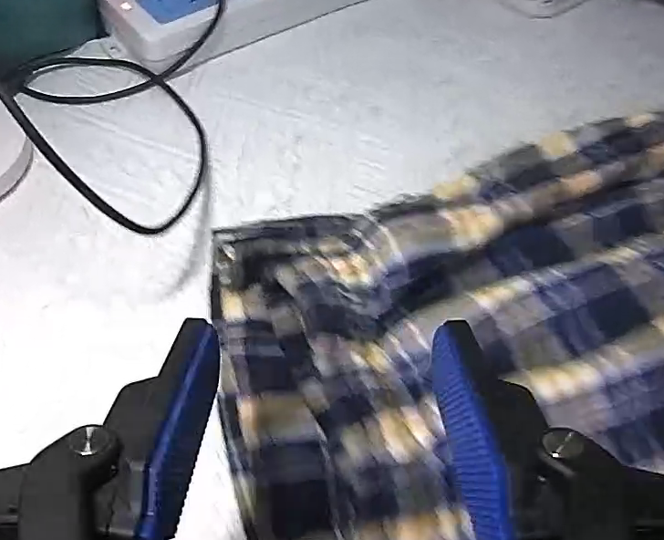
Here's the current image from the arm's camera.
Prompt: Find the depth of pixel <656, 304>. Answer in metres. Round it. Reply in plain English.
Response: Looks like 0.18 m.

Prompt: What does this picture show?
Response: It shows an open gripper with blue pads above a piece of plaid fabric on a white surface.

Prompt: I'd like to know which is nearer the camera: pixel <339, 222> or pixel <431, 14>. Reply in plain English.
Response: pixel <339, 222>

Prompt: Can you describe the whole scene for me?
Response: A dark blue, yellow and grey plaid fabric item lies rumpled on a white surface, with two black gripper fingers with blue pads at the bottom of the view. A black cable loops across the upper left, next to what looks like a white power strip. The picture is a bit blurry.

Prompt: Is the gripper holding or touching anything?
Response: The gripper is open and doesn't appear to be holding anything.

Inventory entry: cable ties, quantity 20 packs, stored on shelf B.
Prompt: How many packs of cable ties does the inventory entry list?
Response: 20 packs

